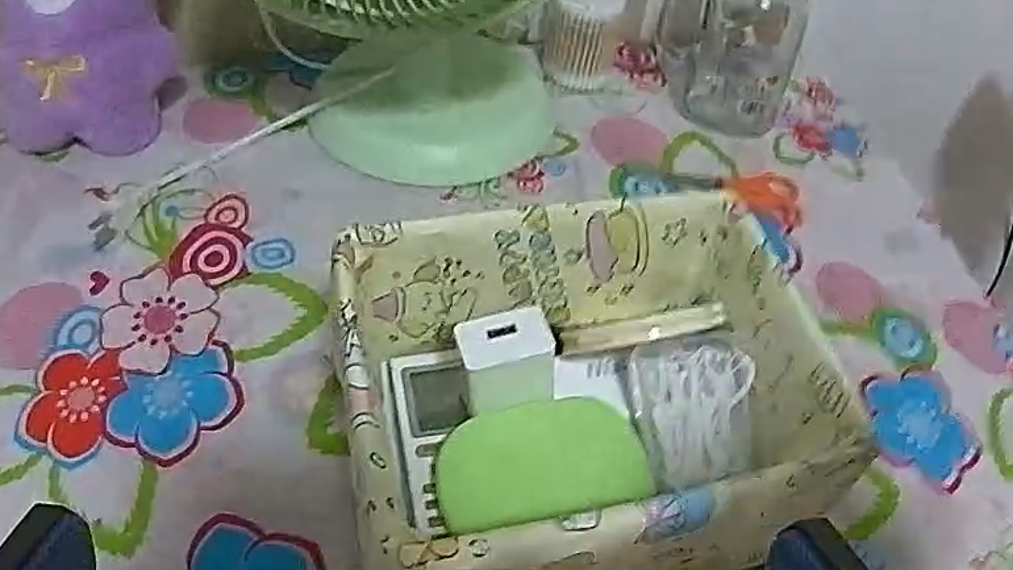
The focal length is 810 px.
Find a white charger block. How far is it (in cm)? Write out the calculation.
Position in the image: (505, 349)
Edges: (465, 368), (557, 348)
Apparent span = √((557 − 465)² + (368 − 348)²) = 94 px
Real span ≈ 4.0 cm
Distance = focal length × real span / apparent span = 810 × 4.0 / 94 = 34.5 cm
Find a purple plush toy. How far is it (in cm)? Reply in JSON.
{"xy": [82, 58], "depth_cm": 48.3}
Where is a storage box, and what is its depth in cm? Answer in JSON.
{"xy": [615, 259], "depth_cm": 38.3}
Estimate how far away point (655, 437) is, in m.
0.344
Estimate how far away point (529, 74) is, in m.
0.577
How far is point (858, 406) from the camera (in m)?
0.289
